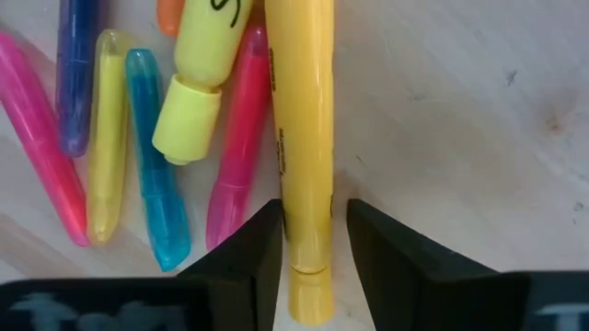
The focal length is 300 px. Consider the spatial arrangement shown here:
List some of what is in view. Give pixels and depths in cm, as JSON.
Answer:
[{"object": "long yellow marker", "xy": [302, 109], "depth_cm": 7.9}]

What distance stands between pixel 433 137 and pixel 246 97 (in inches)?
2.22

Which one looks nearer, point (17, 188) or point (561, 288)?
point (561, 288)

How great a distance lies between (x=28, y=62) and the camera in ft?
0.33

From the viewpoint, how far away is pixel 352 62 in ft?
0.27

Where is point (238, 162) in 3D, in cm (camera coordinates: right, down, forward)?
(-1.8, -0.1, 9.8)

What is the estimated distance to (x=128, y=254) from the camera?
130mm

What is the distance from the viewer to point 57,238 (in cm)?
13.5

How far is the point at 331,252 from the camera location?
0.11 m

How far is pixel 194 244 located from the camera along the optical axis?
121 mm

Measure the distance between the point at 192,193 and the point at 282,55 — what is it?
0.206 ft

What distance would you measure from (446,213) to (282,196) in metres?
0.05

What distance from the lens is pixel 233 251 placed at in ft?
0.22

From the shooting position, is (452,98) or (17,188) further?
(17,188)

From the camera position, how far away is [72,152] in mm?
110

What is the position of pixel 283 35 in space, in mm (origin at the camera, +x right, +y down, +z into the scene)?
(-2, -31, 72)

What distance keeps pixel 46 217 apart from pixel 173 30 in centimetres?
10.6
